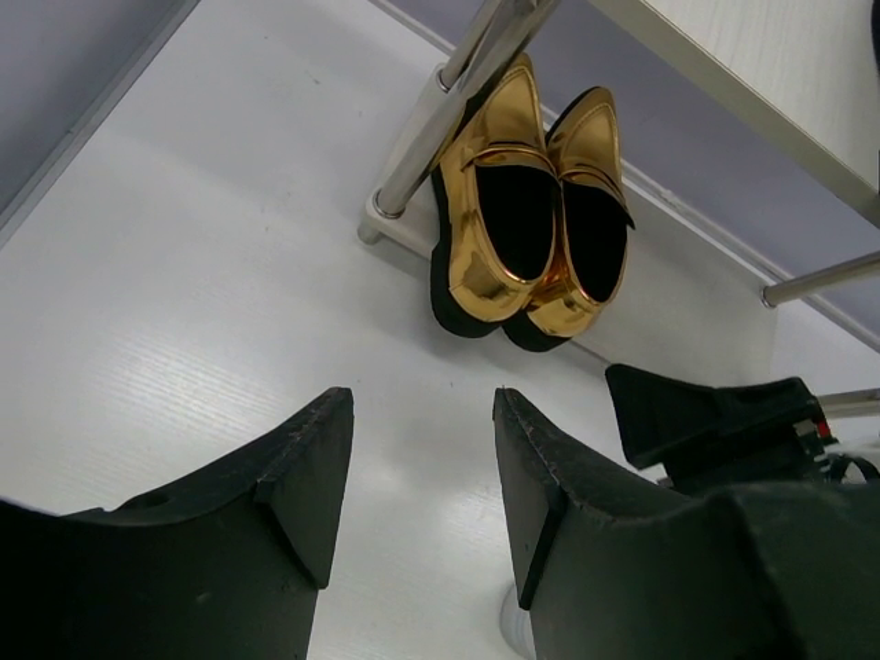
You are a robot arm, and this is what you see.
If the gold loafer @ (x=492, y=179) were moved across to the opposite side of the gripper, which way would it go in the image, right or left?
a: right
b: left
b
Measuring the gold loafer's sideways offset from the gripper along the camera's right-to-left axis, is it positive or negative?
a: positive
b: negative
b
